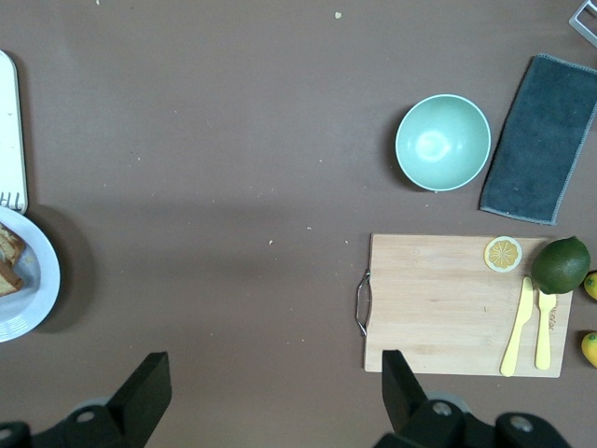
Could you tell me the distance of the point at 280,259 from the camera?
594 mm

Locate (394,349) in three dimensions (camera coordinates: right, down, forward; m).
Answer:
(0.156, 0.207, 0.601)

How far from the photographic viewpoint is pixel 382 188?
57.2 cm

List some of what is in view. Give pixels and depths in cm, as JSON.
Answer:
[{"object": "wooden cutting board", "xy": [448, 308], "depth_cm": 58.8}, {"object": "lemon slice", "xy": [504, 254], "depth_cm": 56.8}]

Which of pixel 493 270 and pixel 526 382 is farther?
pixel 526 382

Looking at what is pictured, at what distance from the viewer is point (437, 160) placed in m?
0.550

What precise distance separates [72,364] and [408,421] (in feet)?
2.349

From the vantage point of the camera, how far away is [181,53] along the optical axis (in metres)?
0.547

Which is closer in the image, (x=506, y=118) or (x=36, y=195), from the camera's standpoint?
(x=506, y=118)

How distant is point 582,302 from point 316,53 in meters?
0.590

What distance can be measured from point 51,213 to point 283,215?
385mm

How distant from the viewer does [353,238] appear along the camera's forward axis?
58.6 centimetres

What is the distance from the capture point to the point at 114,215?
1.938 feet

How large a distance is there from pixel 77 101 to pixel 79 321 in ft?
1.213

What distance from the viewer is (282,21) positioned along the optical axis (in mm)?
536

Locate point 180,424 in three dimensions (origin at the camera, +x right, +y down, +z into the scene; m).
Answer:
(-0.218, 0.361, 0.649)

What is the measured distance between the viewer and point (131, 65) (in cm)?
55.2

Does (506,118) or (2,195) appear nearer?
(506,118)
